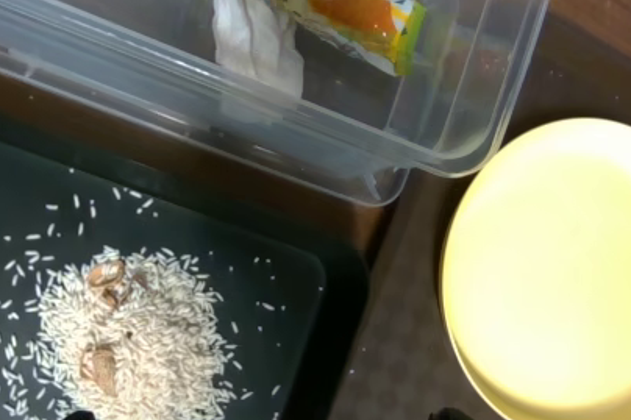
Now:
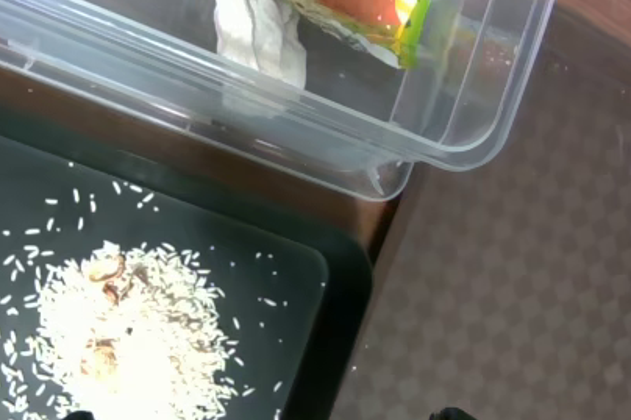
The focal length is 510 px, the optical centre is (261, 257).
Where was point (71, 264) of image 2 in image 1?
[71, 269]
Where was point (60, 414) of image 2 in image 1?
[60, 417]
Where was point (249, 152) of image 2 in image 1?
[247, 158]
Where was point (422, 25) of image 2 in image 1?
[418, 33]
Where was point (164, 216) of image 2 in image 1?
[163, 221]
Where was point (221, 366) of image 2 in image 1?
[219, 369]
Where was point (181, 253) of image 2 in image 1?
[181, 258]
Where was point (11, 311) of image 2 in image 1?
[12, 316]
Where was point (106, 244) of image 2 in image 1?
[106, 249]
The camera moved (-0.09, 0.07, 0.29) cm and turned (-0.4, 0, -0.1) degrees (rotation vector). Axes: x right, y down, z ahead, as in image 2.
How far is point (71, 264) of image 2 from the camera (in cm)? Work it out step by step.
Same point in image 1: (71, 269)
Lens distortion: small
Without the rotation = (71, 269) rotated by (0.4, 0, 0.1) degrees = (71, 265)
Shift in y = 265 - 264 = 1 px, too small to triangulate
Depth: about 25.6 cm
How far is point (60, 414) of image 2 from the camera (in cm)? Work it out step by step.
Same point in image 1: (60, 417)
Lens distortion: small
Without the rotation = (60, 417) rotated by (0.4, 0, 0.1) degrees = (60, 413)
Shift in y = 413 - 414 = -1 px, too small to triangulate
Depth: about 25.7 cm
